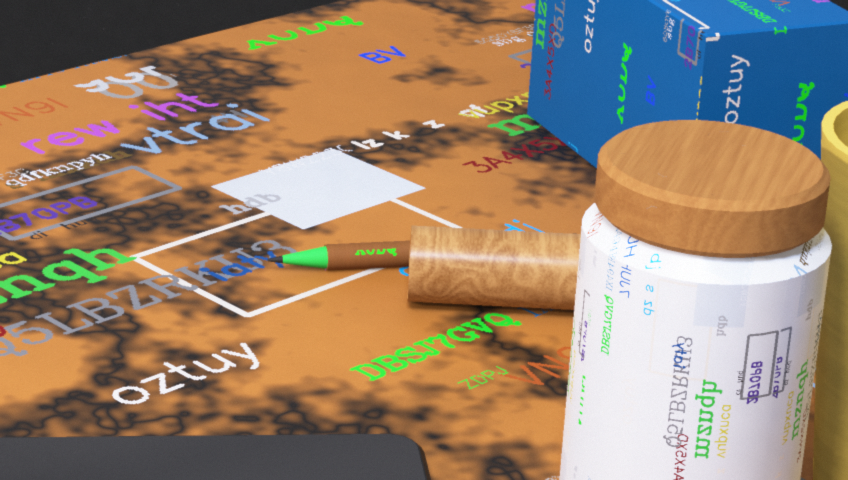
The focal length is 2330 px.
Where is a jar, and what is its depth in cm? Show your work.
Pixel: (697, 306)
Endpoints: (576, 295), (821, 316)
Size in pixels = sqrt((821 - 576)^2 + (316 - 295)^2) = 246 px
Physical size: about 6.1 cm
Depth = focal length * physical size / size in pixels = 2330 * 6.1 / 246 = 57.8 cm
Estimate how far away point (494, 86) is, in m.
0.95
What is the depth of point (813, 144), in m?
0.82
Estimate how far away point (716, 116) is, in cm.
79.9
